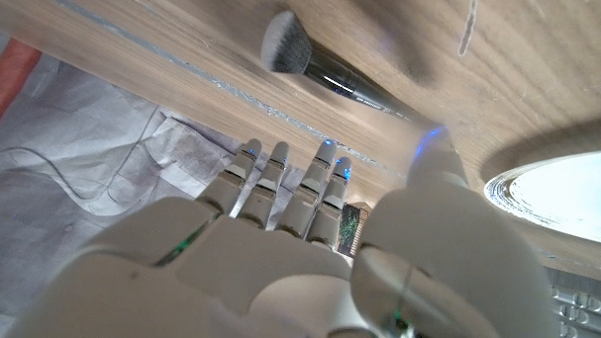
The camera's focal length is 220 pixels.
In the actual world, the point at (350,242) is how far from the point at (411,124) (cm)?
44.7 cm
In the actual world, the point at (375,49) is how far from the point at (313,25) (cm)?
3.9 cm
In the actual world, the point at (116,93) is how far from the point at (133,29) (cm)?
28.6 cm
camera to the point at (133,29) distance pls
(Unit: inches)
8.0 in
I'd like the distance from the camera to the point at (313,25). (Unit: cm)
13.0 cm
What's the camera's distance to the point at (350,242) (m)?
0.578 m
